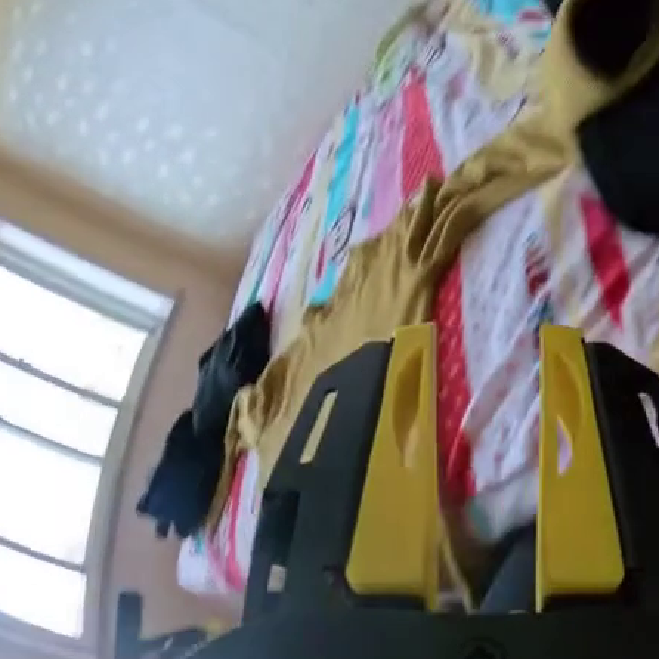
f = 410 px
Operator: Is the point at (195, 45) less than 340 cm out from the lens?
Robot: yes
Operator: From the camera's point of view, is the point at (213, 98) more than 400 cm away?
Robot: no
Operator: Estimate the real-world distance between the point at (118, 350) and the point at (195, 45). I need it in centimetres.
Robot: 153.8
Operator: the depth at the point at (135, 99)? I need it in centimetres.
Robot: 171.2
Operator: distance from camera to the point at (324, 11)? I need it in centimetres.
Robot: 133.3
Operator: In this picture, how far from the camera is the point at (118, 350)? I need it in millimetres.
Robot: 2237
